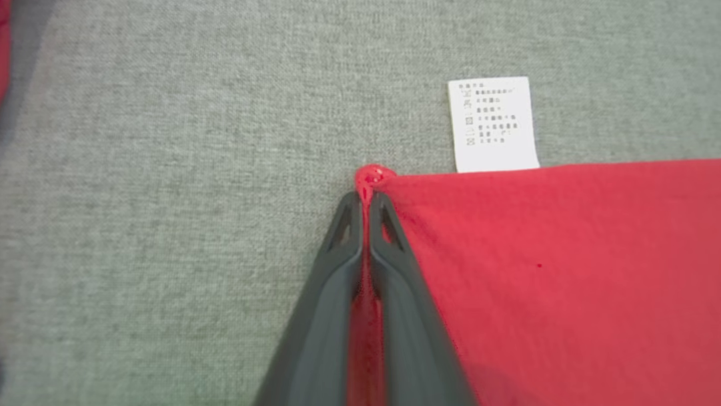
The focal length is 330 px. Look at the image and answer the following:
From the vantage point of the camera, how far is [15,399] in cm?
7.7

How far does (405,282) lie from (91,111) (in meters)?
0.10

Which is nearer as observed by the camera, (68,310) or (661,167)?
(68,310)

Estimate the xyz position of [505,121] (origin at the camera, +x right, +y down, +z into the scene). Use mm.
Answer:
(45, -25, 100)

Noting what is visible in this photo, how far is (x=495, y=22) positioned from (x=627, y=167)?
6.3 centimetres

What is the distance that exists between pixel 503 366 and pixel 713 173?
96 millimetres

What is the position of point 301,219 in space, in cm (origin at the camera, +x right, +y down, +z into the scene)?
(-1.6, 0.4, 8.9)

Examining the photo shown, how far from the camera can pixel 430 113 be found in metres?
0.10

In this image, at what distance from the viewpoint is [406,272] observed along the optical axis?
72 mm

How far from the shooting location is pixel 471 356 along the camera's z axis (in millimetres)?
88

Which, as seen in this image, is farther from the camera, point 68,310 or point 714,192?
point 714,192

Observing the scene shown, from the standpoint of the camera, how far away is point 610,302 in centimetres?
9.3

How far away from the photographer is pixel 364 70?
99 millimetres

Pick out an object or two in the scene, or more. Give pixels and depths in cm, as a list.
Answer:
- white care label [493,125]: 9.9 cm

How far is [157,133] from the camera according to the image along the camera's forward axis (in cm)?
9.0

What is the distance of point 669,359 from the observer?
0.09m

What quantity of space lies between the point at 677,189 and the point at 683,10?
0.08 meters
